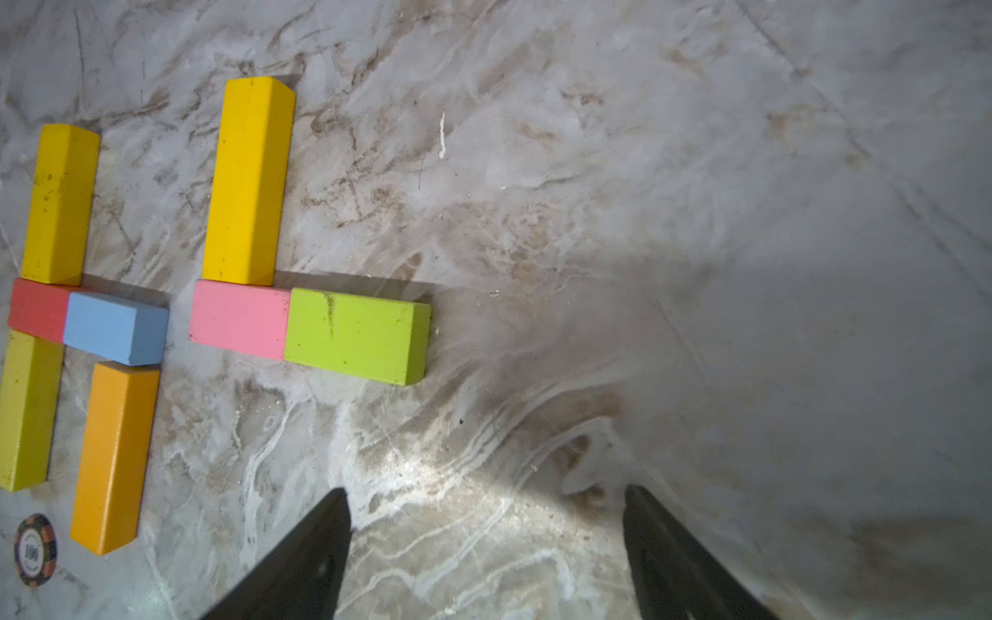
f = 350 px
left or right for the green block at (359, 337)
Left.
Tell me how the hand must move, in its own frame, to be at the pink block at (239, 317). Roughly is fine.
11 cm to the left, 1 cm up, 8 cm forward.
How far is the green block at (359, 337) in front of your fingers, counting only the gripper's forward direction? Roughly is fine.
6 cm.
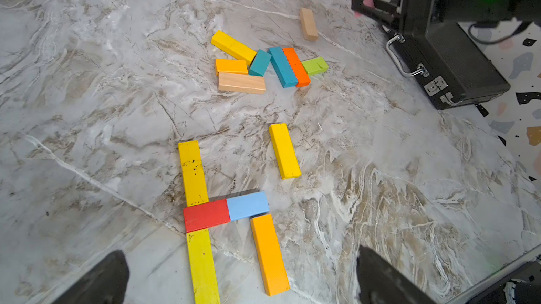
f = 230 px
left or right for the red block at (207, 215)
Left.
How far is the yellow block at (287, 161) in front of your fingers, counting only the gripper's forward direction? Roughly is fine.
25 cm.
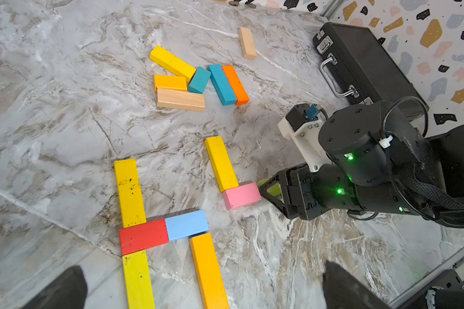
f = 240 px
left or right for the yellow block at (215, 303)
Right.
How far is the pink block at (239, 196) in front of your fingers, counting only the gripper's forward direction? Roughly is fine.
24 cm.
